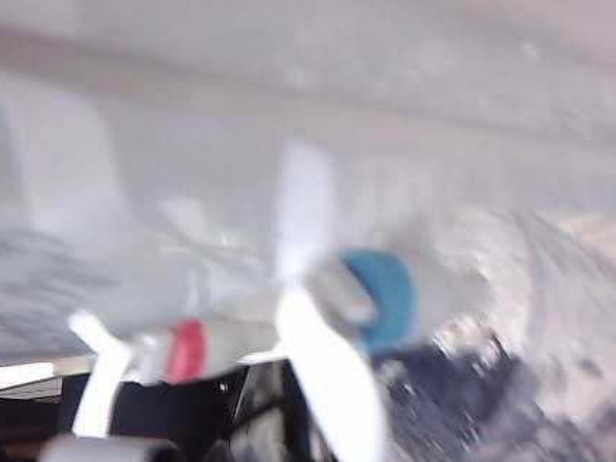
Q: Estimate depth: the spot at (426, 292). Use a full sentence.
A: The camera sees the spot at (426, 292) at a depth of 15.9cm.
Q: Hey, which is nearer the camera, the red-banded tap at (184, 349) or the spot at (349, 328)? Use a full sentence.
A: Out of the red-banded tap at (184, 349) and the spot at (349, 328), closest to the camera is the spot at (349, 328).
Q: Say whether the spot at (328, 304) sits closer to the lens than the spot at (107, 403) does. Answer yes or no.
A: yes
